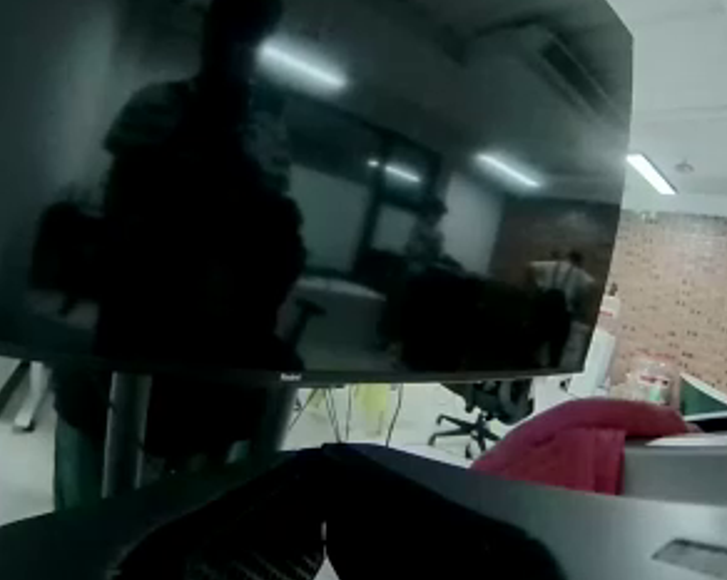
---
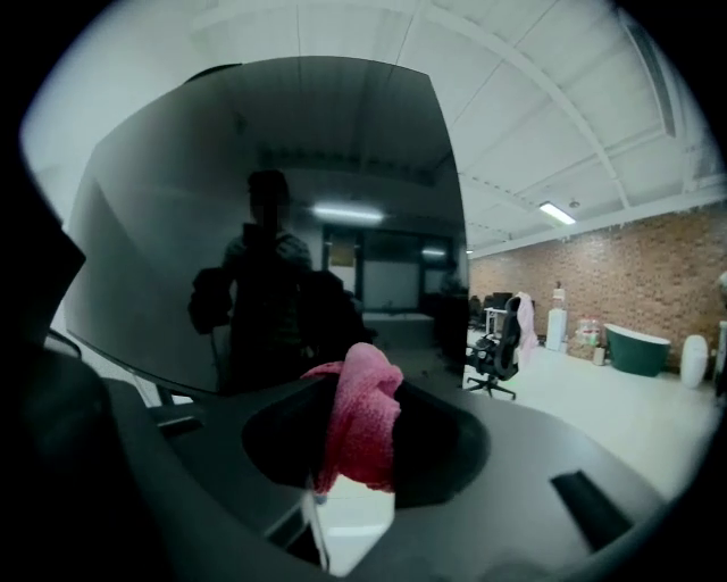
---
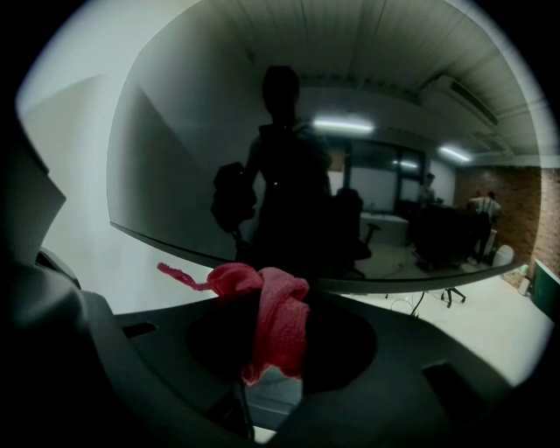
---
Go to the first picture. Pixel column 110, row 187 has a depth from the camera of 23.9 centimetres.
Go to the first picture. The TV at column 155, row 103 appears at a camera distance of 24.2 centimetres.
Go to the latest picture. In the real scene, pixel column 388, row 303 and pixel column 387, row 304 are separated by 3.7 centimetres, point to point.
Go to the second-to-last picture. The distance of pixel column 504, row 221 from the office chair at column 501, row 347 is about 315.5 centimetres.
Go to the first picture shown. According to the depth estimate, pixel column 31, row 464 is 113.2 centimetres from the camera.
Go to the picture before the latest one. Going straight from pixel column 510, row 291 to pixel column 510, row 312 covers 328.1 centimetres.
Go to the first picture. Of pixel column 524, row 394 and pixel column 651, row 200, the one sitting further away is pixel column 651, row 200.
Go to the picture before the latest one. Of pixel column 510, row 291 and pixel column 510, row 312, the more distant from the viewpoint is pixel column 510, row 291.
